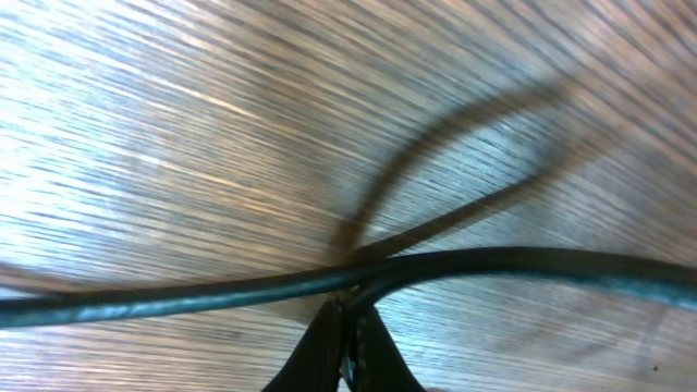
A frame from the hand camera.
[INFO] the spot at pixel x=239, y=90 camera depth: 2.5 in
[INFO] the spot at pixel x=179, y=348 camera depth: 3.6 in
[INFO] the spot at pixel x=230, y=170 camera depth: 2.8 in
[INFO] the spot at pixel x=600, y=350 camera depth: 5.5 in
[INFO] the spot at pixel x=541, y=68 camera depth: 3.0 in
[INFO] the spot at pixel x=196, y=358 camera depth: 3.7 in
